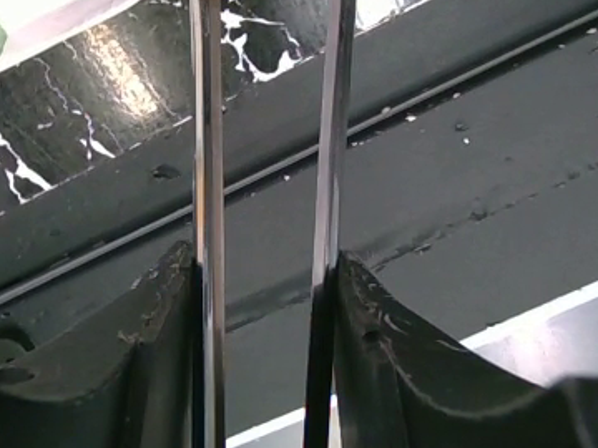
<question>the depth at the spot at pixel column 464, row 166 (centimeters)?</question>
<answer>29.8</answer>
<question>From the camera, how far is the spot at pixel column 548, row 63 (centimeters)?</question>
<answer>28.2</answer>
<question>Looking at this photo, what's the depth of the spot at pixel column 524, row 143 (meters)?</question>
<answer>0.295</answer>
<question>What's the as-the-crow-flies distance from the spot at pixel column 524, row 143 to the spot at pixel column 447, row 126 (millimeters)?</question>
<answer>36</answer>
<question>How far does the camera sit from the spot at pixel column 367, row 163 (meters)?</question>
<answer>0.296</answer>
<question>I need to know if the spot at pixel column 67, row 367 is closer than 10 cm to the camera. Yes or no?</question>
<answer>Yes.</answer>
